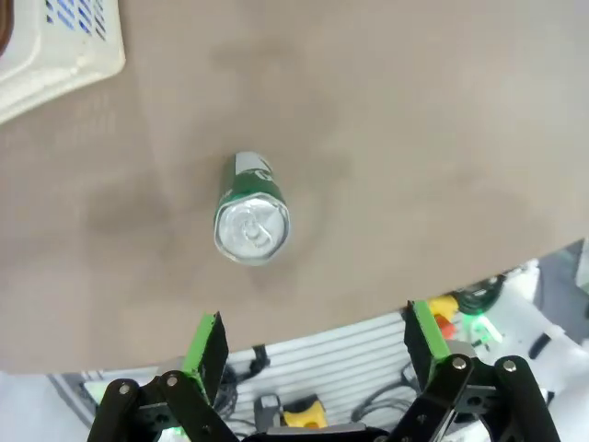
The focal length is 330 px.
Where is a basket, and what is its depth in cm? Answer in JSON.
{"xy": [64, 46], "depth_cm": 15.9}
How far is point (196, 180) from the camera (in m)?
0.329
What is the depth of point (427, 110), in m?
0.344
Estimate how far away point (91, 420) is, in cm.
148.9
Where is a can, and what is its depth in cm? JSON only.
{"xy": [252, 218], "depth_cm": 21.5}
